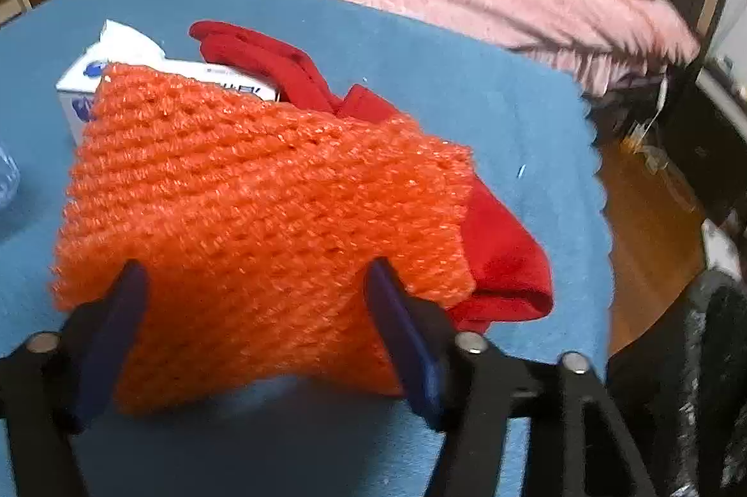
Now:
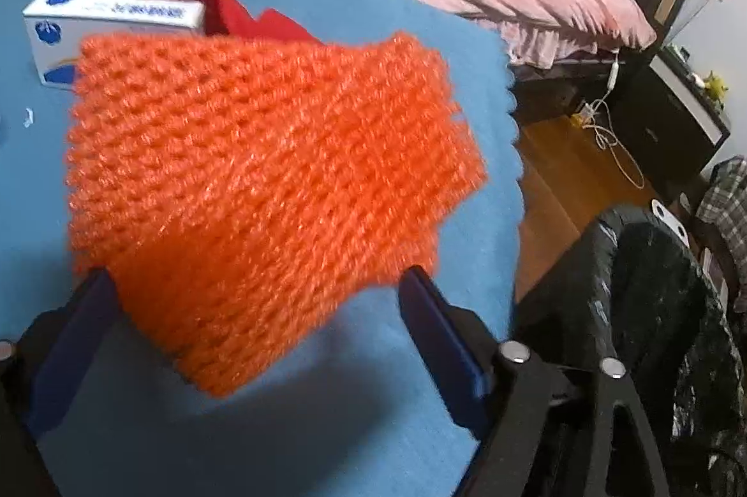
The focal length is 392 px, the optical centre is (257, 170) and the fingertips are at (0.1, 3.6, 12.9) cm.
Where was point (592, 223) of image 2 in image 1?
[681, 304]
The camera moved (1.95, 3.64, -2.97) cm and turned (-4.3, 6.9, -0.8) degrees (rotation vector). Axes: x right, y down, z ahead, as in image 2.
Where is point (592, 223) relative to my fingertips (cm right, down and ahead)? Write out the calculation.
In image 1: (681, 304)
Lens distortion: too large to triangulate
Depth ≈ 16.2 cm
Right of the camera ≈ 19.2 cm
Down from the camera ≈ 3.1 cm
Offset = (right, down, depth) - fingertips = (19.2, 3.1, 16.2) - (0.1, 3.6, 12.9) = (19.1, -0.5, 3.3) cm
If I closed now, would that point be between the fingertips? no
